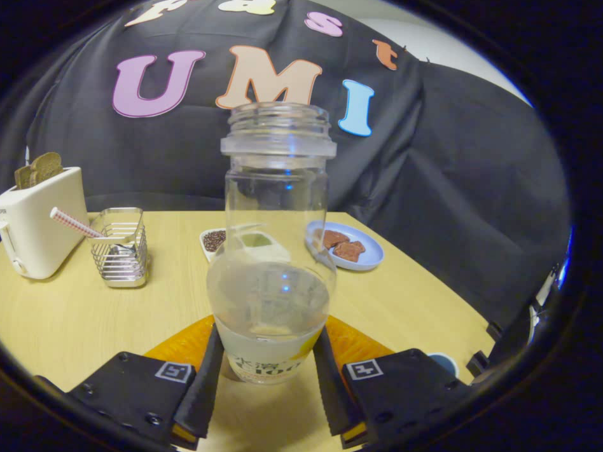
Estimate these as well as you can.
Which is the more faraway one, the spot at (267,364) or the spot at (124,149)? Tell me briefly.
It's the spot at (124,149).
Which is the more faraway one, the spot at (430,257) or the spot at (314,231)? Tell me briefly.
It's the spot at (430,257).
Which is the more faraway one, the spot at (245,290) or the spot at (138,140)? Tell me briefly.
It's the spot at (138,140).
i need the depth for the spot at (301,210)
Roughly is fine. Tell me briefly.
8 cm or so.
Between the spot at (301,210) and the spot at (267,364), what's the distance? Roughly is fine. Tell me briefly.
I get 10 cm.
